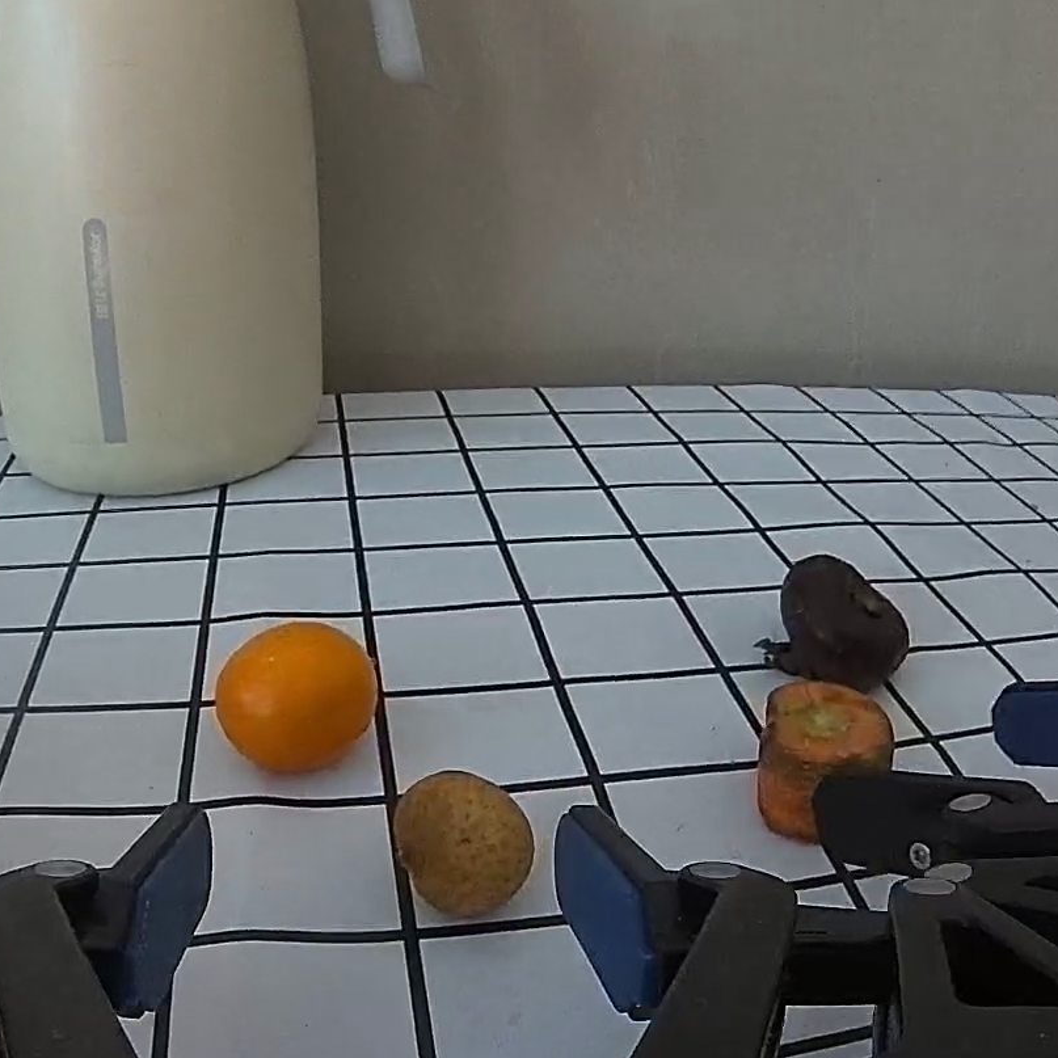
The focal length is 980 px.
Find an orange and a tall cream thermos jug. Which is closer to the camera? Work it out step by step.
Orange: at (300, 687), depth ≈ 21.4 cm
Tall cream thermos jug: at (147, 184), depth ≈ 30.6 cm
Compare the depths: 21.4 < 30.6
Closer to the camera: orange
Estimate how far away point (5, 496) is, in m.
0.367
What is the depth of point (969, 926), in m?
0.080
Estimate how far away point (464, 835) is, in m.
0.179
